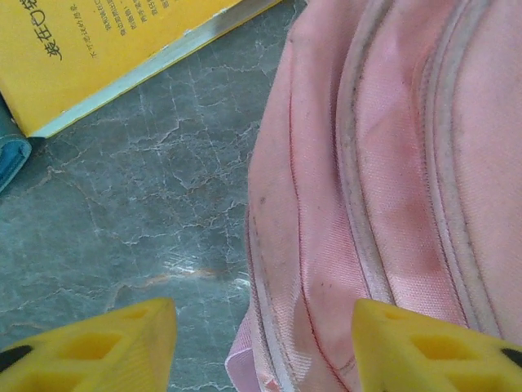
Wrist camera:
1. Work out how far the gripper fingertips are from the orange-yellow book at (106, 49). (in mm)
About 165 mm
